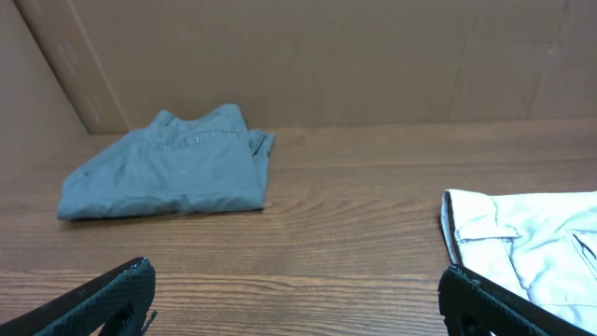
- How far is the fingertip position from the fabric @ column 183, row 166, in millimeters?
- 385 millimeters
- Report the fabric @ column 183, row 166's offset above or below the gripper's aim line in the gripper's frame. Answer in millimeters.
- down: 118 millimeters
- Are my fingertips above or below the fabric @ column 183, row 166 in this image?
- below
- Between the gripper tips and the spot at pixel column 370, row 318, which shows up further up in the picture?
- the gripper tips
